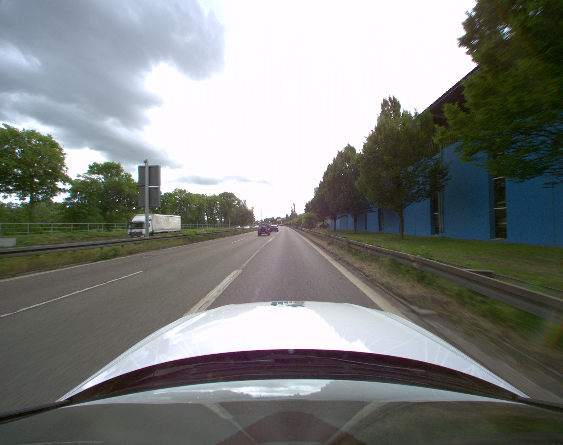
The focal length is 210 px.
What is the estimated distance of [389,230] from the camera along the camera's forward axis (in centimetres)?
3168

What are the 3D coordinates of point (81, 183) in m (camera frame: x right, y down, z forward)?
(-30.11, -5.56, 31.16)

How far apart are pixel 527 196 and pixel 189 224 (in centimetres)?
6784

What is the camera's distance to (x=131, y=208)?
4061 cm

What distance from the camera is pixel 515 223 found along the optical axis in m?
14.2

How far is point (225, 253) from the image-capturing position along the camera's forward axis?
11311mm

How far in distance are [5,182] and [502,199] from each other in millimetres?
48904

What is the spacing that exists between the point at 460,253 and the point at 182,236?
1948 centimetres

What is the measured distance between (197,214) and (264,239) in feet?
171

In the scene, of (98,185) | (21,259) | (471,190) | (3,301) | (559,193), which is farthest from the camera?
(98,185)

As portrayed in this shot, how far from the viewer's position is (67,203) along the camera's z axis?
29.4 m

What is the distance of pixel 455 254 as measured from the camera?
9.26 meters

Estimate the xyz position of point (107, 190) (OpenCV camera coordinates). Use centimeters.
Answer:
(-3071, -517, 3627)

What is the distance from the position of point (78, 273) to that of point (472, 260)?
1401cm

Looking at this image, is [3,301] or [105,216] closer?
[3,301]

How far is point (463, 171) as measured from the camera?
60.0 feet

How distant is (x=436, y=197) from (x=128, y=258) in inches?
1062

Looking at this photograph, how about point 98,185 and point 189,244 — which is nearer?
point 189,244

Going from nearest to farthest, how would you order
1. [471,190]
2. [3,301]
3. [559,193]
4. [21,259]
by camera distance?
1. [3,301]
2. [21,259]
3. [559,193]
4. [471,190]

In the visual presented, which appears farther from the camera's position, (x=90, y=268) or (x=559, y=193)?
(x=559, y=193)

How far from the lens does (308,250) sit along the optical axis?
11.8 metres

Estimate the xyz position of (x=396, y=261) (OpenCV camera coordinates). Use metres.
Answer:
(2.93, 1.05, 5.54)

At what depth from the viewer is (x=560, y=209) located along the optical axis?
38.7ft
